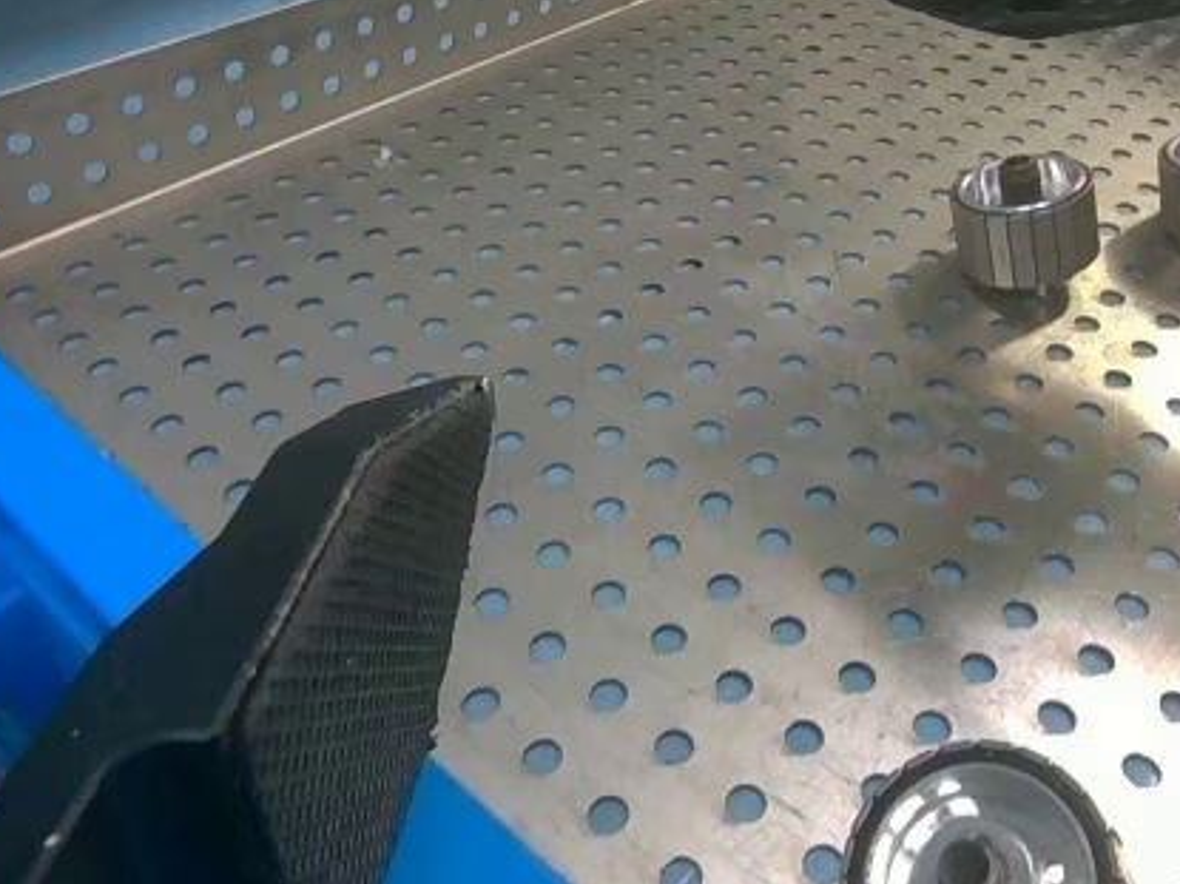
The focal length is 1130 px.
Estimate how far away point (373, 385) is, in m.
0.25
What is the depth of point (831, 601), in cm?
20.1
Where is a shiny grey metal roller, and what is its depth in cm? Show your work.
Position in the image: (1027, 223)
Opposite edges: (957, 232), (1095, 215)
Apparent size = √((1095 − 957)² + (232 − 215)²) = 139 px
Physical size ≈ 3.4 cm
Distance = focal length × physical size ÷ apparent size = 1130 × 3.4 ÷ 139 = 27.6 cm
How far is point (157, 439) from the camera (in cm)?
23.2
